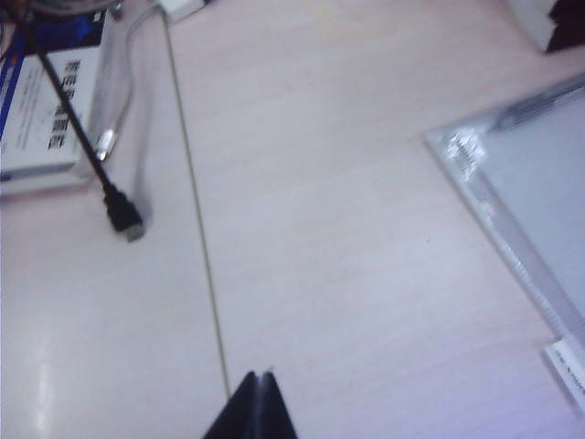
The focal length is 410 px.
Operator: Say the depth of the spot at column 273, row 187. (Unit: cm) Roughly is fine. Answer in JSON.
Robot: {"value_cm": 33}
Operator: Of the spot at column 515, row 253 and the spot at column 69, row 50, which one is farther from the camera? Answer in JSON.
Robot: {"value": "spot at column 69, row 50"}
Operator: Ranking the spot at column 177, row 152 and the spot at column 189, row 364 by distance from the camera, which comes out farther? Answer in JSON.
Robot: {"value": "spot at column 177, row 152"}
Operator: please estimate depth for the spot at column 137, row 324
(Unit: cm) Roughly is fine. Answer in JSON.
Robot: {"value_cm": 29}
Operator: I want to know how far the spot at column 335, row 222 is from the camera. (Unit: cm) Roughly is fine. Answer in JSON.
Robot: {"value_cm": 31}
